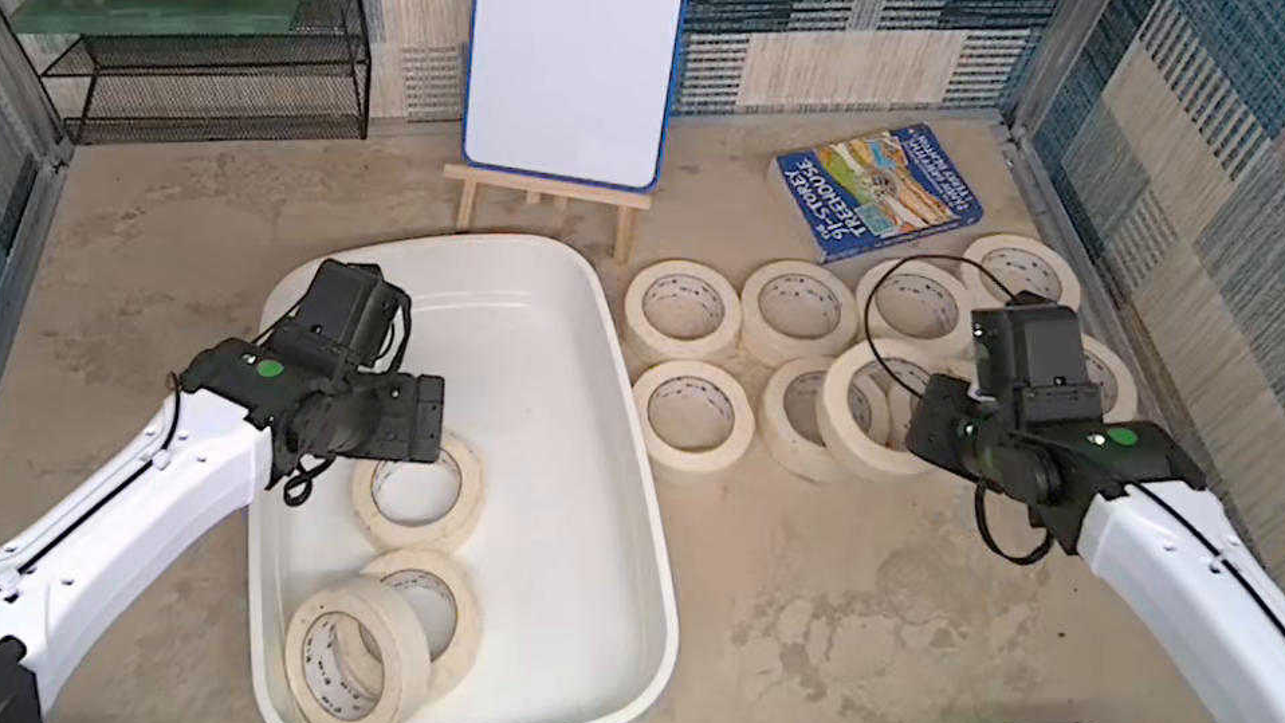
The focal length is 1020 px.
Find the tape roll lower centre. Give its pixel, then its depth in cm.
(455, 664), 81.2 cm
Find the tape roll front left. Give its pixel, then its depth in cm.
(358, 671), 80.4 cm
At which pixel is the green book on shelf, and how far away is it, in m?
(89, 7), 1.008 m
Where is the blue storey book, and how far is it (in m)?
(860, 195), 1.133 m
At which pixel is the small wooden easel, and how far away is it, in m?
(627, 204), 1.067 m
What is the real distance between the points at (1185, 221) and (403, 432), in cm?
80.1
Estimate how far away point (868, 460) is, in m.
0.823
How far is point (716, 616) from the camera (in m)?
0.866
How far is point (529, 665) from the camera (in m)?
0.827
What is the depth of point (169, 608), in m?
0.879
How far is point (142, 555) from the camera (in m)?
0.494
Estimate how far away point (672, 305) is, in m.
1.056
